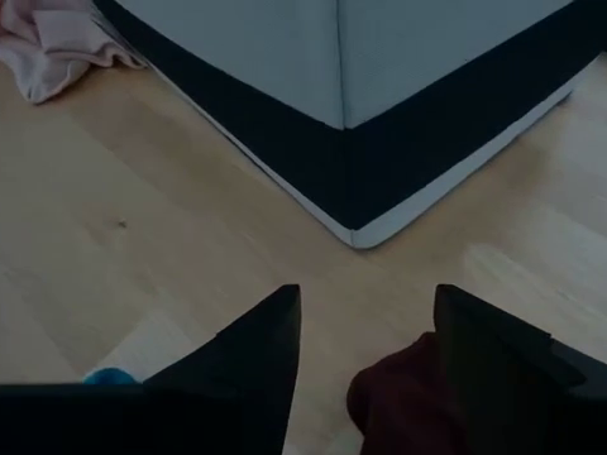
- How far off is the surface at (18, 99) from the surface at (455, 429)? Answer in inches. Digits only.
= 14.5
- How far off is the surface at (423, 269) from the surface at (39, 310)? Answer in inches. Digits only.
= 7.5
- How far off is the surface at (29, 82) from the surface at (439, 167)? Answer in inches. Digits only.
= 12.2
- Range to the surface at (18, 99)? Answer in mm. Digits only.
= 324
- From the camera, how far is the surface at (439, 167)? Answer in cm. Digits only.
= 19.6
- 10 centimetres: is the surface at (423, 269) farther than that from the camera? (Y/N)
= Y
